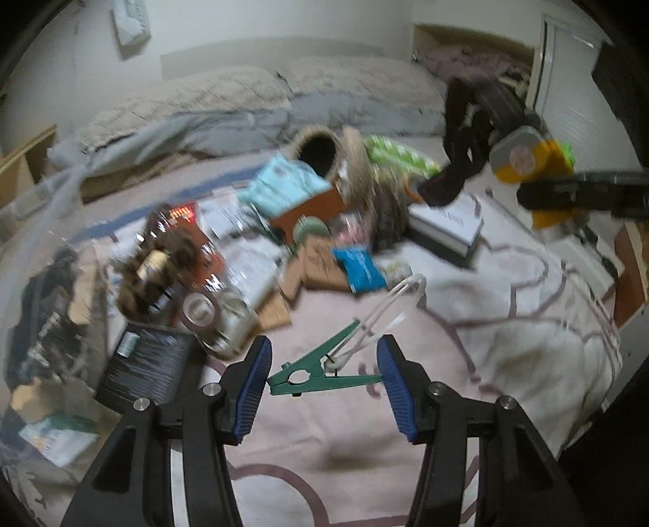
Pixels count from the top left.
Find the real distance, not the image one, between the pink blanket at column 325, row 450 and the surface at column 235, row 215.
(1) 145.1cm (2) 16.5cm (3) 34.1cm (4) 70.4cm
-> 3
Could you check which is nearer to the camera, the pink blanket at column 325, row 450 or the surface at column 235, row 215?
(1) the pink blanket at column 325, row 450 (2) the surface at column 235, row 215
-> 1
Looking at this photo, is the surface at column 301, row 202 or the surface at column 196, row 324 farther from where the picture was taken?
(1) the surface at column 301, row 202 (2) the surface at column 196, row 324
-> 1
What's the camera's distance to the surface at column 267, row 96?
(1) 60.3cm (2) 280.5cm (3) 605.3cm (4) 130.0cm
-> 1
